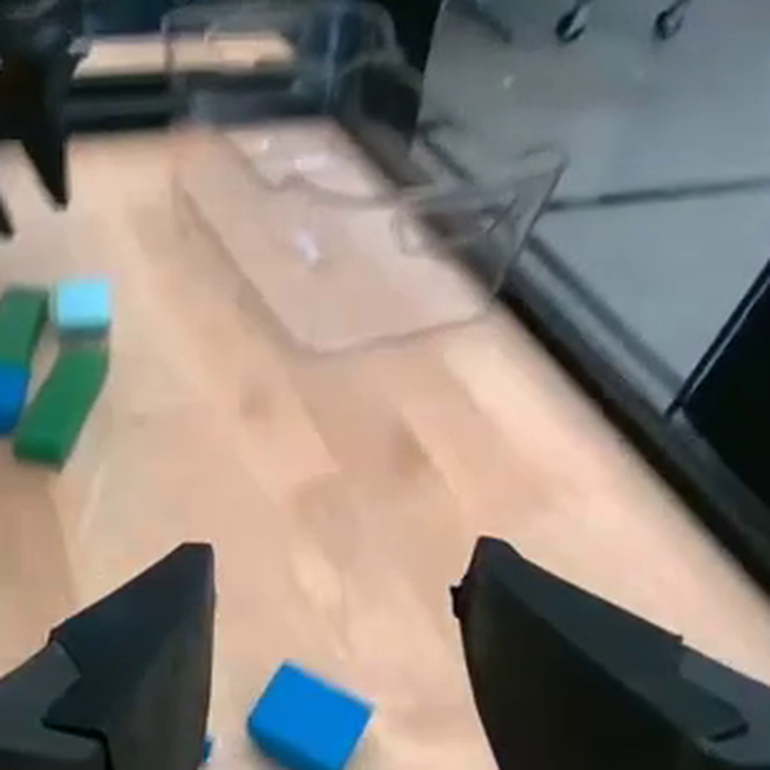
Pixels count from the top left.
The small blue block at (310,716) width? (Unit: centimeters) 3.8 centimeters
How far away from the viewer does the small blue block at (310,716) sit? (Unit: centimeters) 29.4 centimeters
